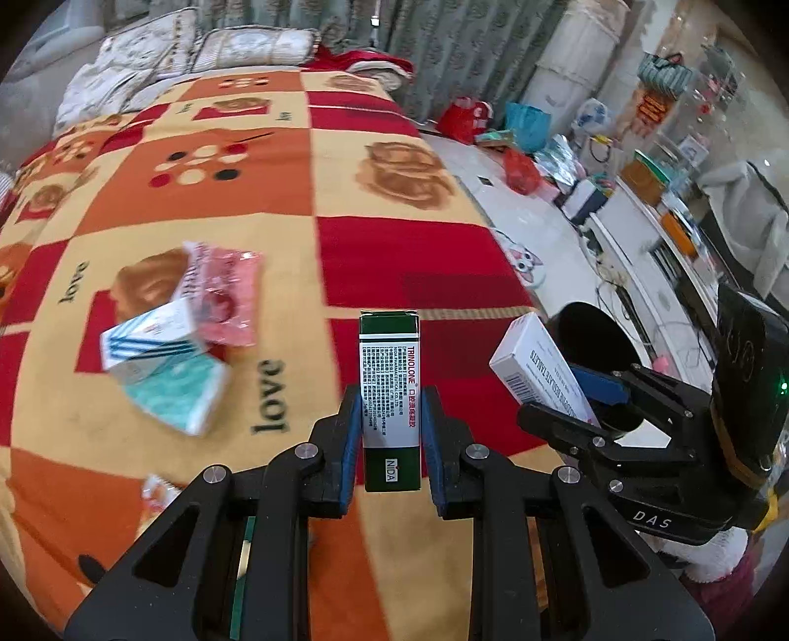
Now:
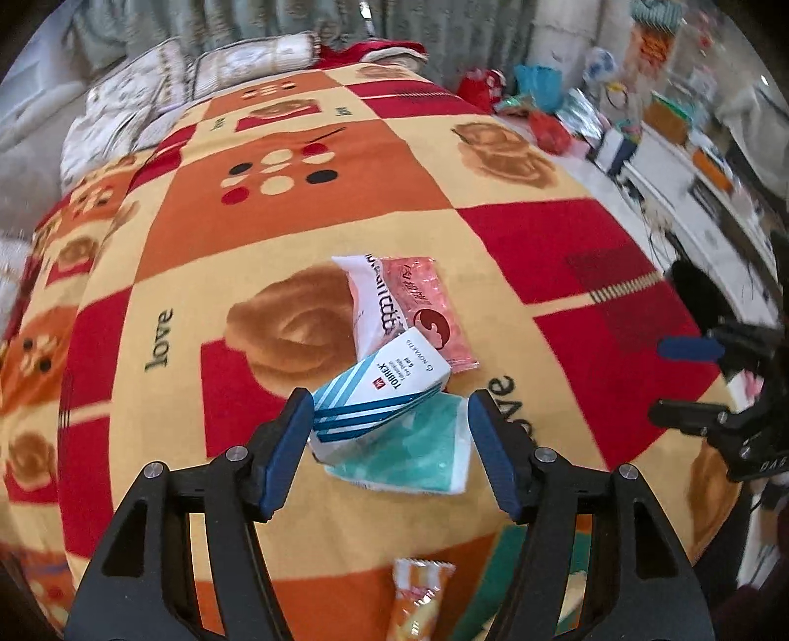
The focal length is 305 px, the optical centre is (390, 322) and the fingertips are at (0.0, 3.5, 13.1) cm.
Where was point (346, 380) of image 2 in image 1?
[134, 322]
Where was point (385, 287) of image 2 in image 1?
[195, 268]
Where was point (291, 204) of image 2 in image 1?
[193, 195]
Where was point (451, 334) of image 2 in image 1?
[237, 314]
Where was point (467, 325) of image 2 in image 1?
[264, 312]
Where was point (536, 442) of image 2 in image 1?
[285, 424]
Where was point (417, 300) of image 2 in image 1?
[221, 283]
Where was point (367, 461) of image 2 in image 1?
[144, 389]
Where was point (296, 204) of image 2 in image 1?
[196, 195]
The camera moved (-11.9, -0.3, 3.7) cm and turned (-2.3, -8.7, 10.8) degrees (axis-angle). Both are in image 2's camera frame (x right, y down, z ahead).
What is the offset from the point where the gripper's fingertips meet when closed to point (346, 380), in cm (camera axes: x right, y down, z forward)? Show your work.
Same point in image 1: (134, 322)
Lens distortion: too large to triangulate
Depth: about 12.9 cm
Right of the camera = (x - centre x) * depth / focal length = (346 - 390) * 12.9 / 305 = -1.9 cm
Down from the camera = (y - centre y) * depth / focal length = (380 - 322) * 12.9 / 305 = 2.5 cm
From the fingertips = (right, down, depth) - fingertips = (-1.9, 2.5, 12.9) - (0.0, 3.5, 13.1) = (-1.9, -1.0, -0.2) cm
If I closed now, would that point be between the fingertips? yes
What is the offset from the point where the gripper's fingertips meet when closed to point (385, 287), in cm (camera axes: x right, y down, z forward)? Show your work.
Same point in image 1: (195, 268)
Lens distortion: too large to triangulate
Depth: about 17.5 cm
Right of the camera = (x - centre x) * depth / focal length = (385 - 390) * 17.5 / 305 = -0.3 cm
Down from the camera = (y - centre y) * depth / focal length = (287 - 322) * 17.5 / 305 = -2.0 cm
From the fingertips = (right, down, depth) - fingertips = (-0.3, -2.0, 17.5) - (0.0, 3.5, 13.1) = (-0.3, -5.5, 4.4) cm
If I closed now, would that point be between the fingertips? no
